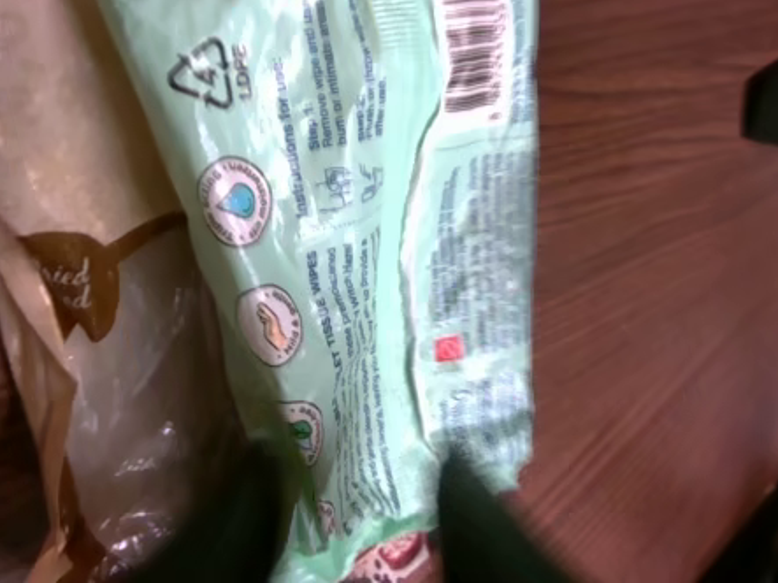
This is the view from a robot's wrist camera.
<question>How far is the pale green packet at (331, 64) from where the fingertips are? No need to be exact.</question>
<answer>It's 0.06m.</answer>
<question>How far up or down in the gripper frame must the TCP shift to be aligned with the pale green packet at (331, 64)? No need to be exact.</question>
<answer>Move 0.06m up.</answer>
